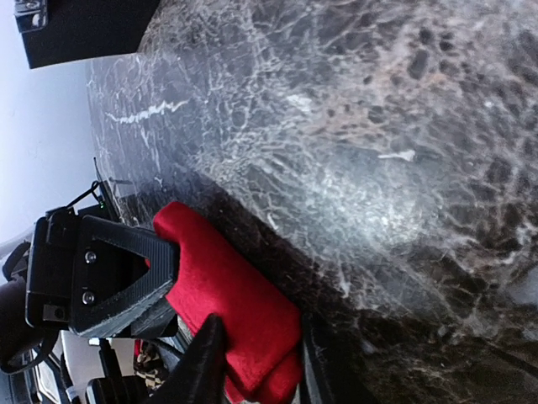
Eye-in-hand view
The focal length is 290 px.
1. how far ahead of the gripper tips is the red fabric at pixel (219, 284) along its axis
Roughly is fine.
1 centimetre
2. left or right for the red fabric at pixel (219, 284)
Left
